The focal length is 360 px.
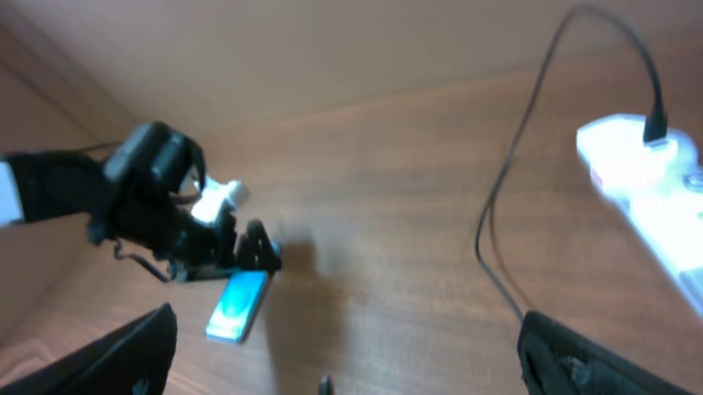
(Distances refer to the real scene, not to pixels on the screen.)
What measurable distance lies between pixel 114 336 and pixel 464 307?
1.052 feet

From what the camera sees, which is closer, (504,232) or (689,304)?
(689,304)

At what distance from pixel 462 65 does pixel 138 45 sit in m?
0.654

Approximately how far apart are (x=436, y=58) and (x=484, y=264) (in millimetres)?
351

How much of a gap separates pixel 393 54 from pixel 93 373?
589 millimetres

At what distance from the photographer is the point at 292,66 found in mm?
663

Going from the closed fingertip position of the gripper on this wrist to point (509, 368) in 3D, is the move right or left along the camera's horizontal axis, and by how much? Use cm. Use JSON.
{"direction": "right", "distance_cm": 13.3}

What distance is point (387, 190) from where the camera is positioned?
1.615ft

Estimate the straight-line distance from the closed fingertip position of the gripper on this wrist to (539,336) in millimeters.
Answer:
47

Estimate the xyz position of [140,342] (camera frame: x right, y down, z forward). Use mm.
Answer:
(-46, 33, 79)

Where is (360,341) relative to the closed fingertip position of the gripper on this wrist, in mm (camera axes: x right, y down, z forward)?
(13, 115, 272)

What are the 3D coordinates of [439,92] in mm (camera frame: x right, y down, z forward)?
(150, -170, 583)

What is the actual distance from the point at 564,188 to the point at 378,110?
345 millimetres

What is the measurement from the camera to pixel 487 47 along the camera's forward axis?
1.710ft

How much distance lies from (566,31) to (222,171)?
0.649 meters

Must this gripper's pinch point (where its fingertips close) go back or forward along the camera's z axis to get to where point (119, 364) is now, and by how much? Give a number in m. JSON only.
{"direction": "back", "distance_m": 0.023}

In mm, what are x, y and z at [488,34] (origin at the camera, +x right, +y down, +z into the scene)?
(200, -232, 505)

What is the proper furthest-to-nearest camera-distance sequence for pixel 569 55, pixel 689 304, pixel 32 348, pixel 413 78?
pixel 32 348
pixel 413 78
pixel 569 55
pixel 689 304

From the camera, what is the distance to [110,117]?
913 millimetres

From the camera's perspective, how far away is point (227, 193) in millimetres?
456

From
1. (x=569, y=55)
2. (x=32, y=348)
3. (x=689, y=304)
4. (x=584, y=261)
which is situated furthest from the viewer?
(x=32, y=348)

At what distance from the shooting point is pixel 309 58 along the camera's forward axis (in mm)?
637

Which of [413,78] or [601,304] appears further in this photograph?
[413,78]

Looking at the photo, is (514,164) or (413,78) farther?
(413,78)

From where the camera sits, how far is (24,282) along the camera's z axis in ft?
2.518

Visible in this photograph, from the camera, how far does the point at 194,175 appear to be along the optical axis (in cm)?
41.5

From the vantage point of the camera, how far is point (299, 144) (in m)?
0.686
